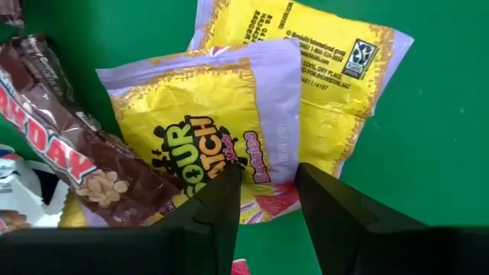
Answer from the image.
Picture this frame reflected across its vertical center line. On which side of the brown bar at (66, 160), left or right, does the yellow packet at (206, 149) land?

left

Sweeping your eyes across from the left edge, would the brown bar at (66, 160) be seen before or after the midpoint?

before

